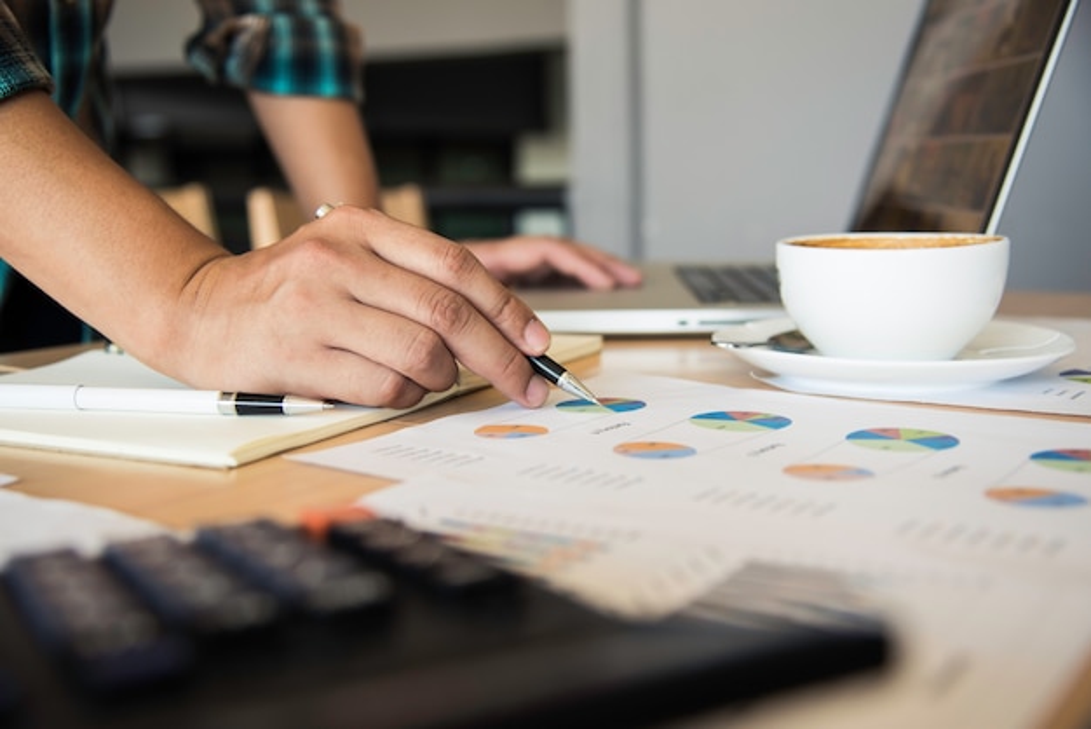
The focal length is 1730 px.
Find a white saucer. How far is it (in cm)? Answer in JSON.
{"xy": [919, 375], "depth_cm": 69.2}
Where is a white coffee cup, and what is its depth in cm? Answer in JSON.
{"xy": [891, 292], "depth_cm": 70.1}
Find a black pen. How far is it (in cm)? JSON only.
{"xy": [562, 377], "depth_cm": 69.7}
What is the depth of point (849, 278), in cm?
70.7
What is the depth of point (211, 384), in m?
0.692
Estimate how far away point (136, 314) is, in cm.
69.6
